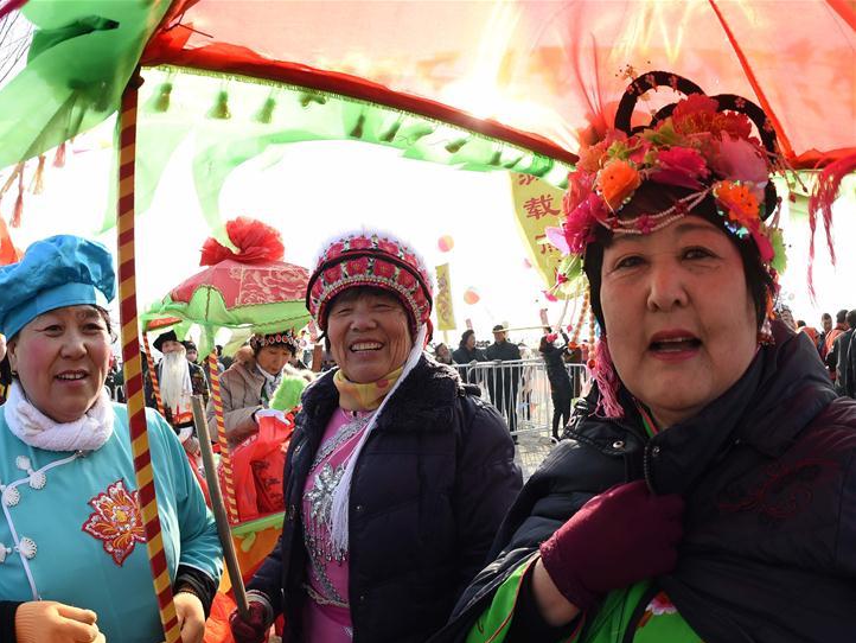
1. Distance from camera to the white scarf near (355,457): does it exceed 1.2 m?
yes
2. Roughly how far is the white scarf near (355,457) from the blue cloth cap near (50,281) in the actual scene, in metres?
0.62 m
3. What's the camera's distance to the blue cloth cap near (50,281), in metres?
1.75 m
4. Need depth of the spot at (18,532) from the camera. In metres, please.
1.70 m
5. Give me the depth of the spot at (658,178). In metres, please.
1.23 m
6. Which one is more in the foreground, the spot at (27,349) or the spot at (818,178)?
the spot at (818,178)
